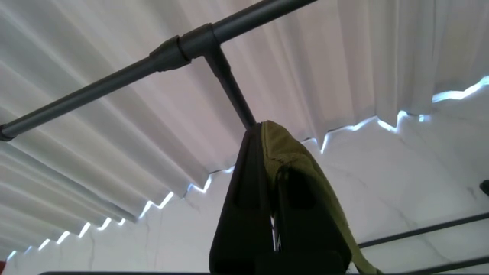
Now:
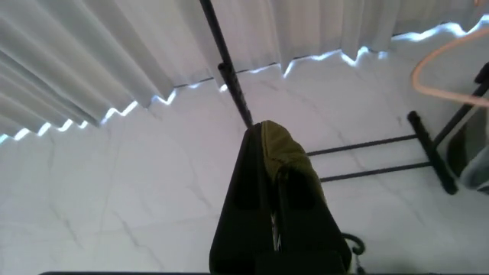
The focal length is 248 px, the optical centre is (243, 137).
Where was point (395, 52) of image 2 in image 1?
[439, 112]
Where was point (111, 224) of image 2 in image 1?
out of view
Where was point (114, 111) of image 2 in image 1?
[151, 205]
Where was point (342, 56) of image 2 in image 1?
[380, 123]
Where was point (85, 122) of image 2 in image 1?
[123, 219]
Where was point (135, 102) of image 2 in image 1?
[171, 193]
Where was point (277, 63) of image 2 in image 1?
[312, 138]
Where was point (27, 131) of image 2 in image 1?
[68, 234]
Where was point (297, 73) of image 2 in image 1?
[335, 146]
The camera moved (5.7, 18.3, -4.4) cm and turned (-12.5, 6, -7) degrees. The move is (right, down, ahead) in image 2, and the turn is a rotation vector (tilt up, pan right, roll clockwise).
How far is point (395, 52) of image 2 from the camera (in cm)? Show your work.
Same point in image 1: (439, 112)
Lens distortion: small
Without the rotation = (439, 112) rotated by (12.5, -6, 7) degrees = (410, 82)
Shift in y = 82 - 52 = 30 px
Pixels from centre = 82 - 137 = -55 px
Depth = (focal length * move down - pixels from centre * move ahead) / shift = (248 * 18.3 - (-55) * (-4.4)) / 30 = (4538.4 - 242) / 30 = 4296.4 / 30 = 143.2 cm
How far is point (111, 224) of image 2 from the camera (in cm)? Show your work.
Same point in image 1: out of view, so can't triangulate
Estimated depth: about 128.9 cm
